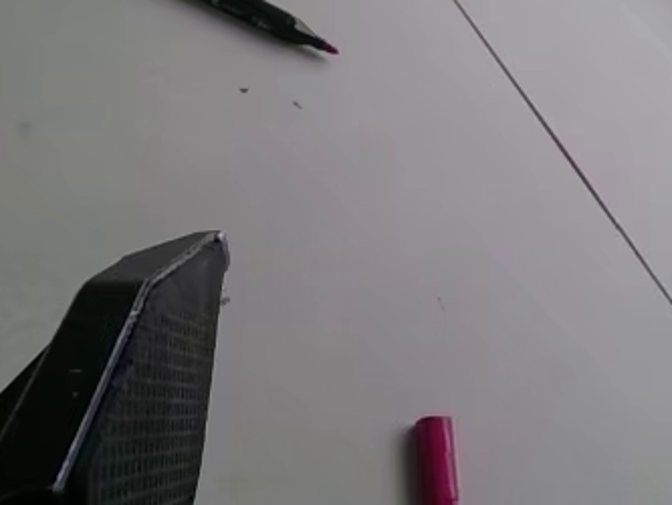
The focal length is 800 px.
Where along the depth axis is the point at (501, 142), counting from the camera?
Around 34.2 cm.
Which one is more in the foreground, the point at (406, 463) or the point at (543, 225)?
Closer: the point at (406, 463)
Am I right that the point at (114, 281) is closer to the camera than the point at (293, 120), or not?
Yep.
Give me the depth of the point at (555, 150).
35.2 cm.
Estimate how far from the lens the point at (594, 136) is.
Somewhere near 36.6 cm.
